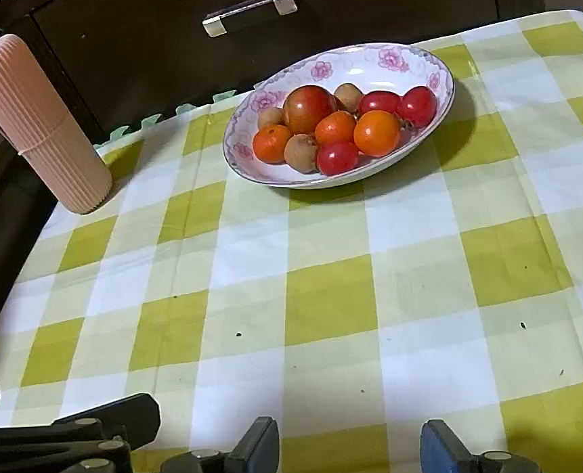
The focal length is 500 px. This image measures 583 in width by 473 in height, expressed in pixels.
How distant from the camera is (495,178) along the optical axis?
1.026ft

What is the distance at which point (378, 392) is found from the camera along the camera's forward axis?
0.804 feet

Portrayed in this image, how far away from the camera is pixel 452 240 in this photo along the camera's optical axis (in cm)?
29.3

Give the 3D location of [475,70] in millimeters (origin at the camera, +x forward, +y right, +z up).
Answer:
(397, 152, 147)

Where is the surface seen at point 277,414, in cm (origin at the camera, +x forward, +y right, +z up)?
(25.8, -0.8, -9.4)

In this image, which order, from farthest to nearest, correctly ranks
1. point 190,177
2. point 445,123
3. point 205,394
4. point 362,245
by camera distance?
point 190,177 > point 445,123 > point 362,245 > point 205,394

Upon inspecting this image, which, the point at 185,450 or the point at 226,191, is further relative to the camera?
the point at 226,191

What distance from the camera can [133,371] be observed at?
31.3cm

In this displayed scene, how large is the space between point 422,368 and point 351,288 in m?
0.07

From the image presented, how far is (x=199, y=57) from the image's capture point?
49.7cm

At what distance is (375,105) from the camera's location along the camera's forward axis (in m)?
0.36

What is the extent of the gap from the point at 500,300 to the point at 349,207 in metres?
0.13

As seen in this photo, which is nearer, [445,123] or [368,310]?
[368,310]

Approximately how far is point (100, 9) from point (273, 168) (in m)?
0.27

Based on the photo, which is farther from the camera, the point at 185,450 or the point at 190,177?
the point at 190,177

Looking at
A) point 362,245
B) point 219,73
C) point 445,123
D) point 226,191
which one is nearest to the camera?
point 362,245

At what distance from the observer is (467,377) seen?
23.2 centimetres

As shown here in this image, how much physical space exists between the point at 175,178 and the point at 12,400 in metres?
0.24

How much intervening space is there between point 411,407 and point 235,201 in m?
0.22

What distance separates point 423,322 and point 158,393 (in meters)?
0.17

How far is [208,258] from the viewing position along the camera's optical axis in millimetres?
361

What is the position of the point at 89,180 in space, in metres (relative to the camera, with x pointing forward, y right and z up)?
(0.449, -0.190, 0.057)

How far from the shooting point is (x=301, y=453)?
9.34 inches
